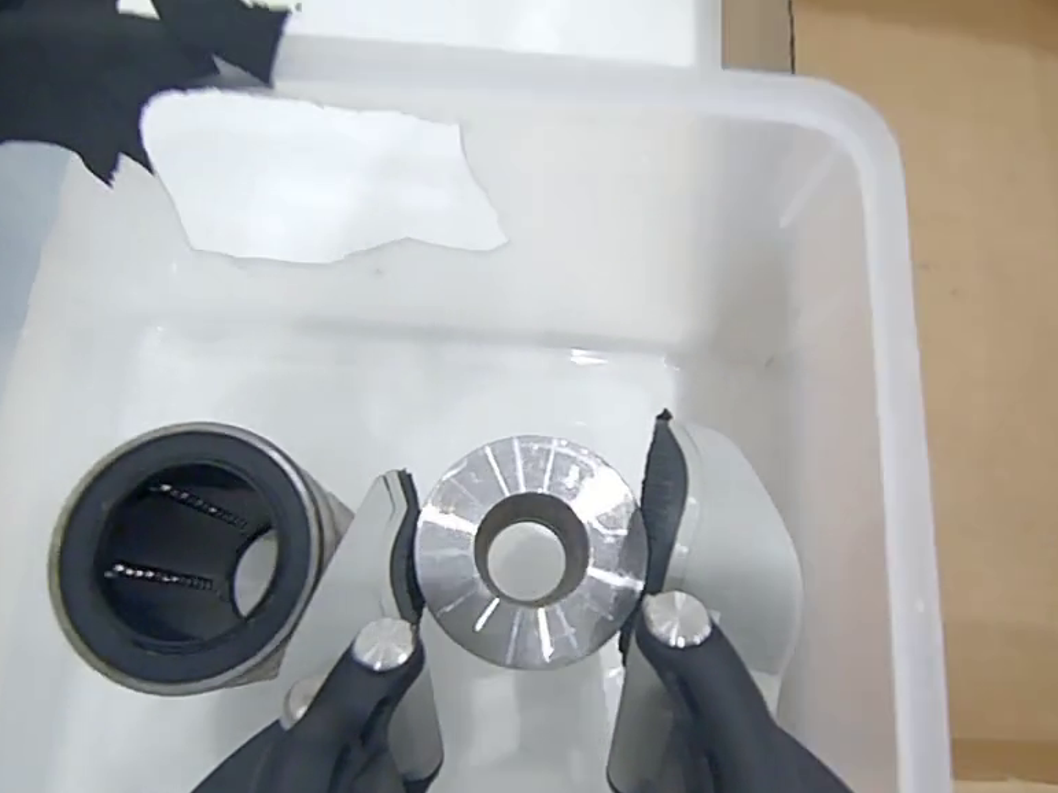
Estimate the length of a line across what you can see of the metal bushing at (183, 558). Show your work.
Actual size ≈ 5.0 cm
Edges: (122, 684), (246, 433)
Apparent size = sqrt((246 - 122)^2 + (684 - 433)^2) = 280 px
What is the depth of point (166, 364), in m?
0.20
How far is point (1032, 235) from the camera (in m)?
0.23
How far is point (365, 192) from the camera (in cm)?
14.7
